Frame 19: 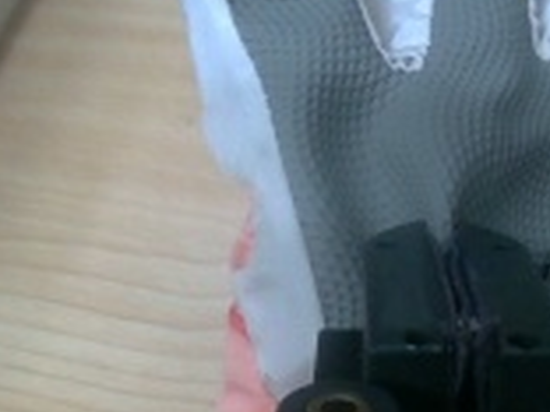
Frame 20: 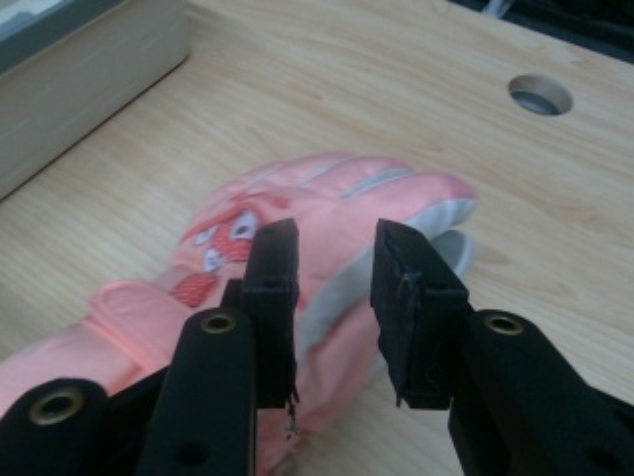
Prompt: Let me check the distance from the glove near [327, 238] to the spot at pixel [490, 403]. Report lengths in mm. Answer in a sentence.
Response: As the crow flies, the glove near [327, 238] to the spot at pixel [490, 403] is 96mm.

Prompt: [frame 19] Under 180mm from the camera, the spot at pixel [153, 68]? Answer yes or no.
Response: no

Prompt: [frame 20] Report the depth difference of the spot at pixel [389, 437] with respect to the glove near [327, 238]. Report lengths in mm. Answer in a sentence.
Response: Seen from the camera, the spot at pixel [389, 437] lies further off than the glove near [327, 238] by about 50mm.

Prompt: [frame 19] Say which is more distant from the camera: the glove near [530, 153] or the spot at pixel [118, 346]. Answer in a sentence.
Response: Checking the glove near [530, 153] against the spot at pixel [118, 346], the farther from the camera turns out to be the spot at pixel [118, 346].

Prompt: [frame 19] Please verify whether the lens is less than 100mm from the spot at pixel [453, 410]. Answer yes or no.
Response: yes

